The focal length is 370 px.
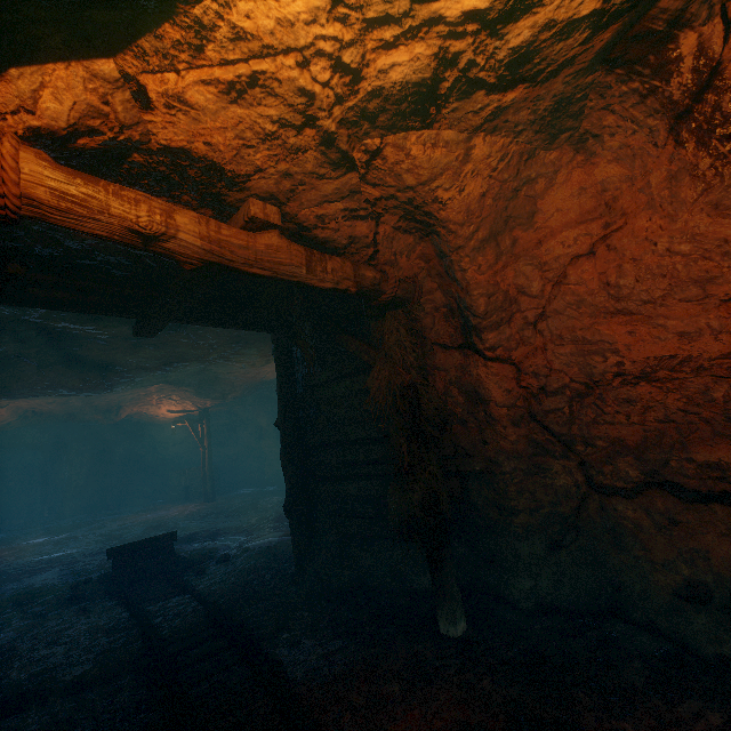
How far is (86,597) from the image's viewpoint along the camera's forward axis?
6.59 metres

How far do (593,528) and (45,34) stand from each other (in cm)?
556

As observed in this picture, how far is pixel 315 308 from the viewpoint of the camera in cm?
592

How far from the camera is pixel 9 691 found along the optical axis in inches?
152

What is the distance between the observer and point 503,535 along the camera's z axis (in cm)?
433

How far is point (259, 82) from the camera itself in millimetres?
2385

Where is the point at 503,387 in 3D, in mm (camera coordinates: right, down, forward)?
(1495, 242, 3971)

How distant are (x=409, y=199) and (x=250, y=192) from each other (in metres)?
1.49

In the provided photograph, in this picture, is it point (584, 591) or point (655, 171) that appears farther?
point (584, 591)

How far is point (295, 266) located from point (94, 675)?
4989 millimetres

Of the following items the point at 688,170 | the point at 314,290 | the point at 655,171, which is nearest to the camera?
the point at 688,170

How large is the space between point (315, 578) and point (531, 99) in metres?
6.22

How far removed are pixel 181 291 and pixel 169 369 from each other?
7.33 meters

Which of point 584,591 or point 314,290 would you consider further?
point 314,290

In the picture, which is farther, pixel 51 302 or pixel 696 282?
pixel 51 302

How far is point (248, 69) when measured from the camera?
2285mm

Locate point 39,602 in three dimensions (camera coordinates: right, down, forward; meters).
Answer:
(-5.92, 4.30, 6.63)

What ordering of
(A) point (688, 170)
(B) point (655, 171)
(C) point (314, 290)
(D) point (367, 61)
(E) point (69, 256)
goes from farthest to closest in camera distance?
(C) point (314, 290) → (E) point (69, 256) → (B) point (655, 171) → (A) point (688, 170) → (D) point (367, 61)

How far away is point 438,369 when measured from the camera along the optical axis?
4586 millimetres

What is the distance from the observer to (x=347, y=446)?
586 cm

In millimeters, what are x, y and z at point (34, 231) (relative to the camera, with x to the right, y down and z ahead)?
(-3105, -1260, 3432)

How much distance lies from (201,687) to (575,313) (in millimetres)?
5202

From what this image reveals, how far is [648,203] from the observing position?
310cm
